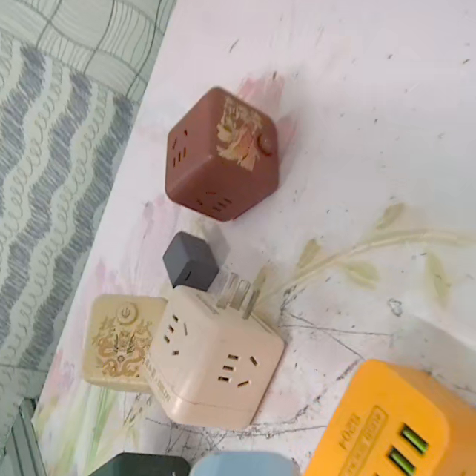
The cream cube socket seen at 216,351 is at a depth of 26 centimetres.
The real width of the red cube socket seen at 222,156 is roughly 8 centimetres.
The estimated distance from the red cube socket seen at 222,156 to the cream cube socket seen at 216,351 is 11 centimetres.
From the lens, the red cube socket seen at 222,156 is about 30 centimetres away.
